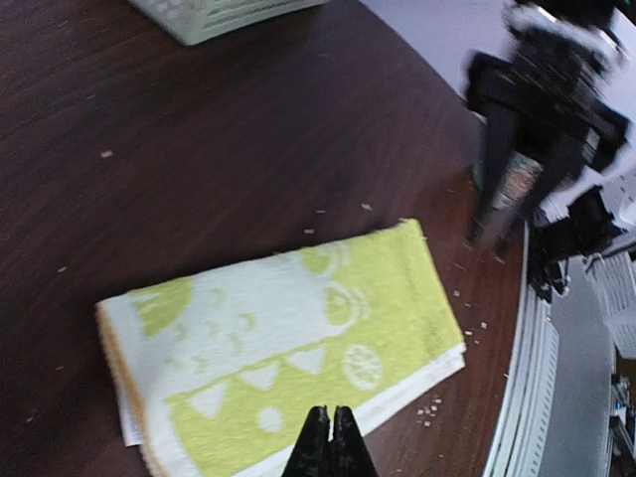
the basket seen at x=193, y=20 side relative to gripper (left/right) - left
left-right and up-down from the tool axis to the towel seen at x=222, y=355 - 5.7 cm left / 3.3 cm down
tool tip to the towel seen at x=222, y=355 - 9.1 cm
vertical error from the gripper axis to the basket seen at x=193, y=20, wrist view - 16.8 cm up
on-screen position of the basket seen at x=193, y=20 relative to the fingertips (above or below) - above
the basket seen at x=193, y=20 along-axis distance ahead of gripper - 20.9 cm
